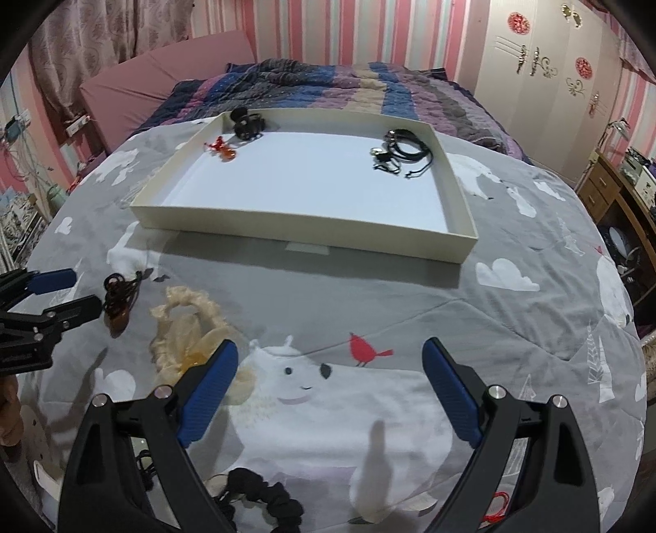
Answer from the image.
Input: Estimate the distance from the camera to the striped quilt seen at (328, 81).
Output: 118.8 cm
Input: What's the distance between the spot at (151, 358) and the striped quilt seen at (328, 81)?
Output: 157.3 cm
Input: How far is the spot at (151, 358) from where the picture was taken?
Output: 14.8 cm
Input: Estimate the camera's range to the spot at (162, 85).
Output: 109.6 cm
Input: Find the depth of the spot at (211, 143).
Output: 32.2 cm
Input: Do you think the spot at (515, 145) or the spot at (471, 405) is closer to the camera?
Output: the spot at (471, 405)
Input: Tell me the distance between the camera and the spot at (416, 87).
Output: 131.0 cm
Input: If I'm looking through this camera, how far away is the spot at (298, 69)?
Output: 124.5 cm
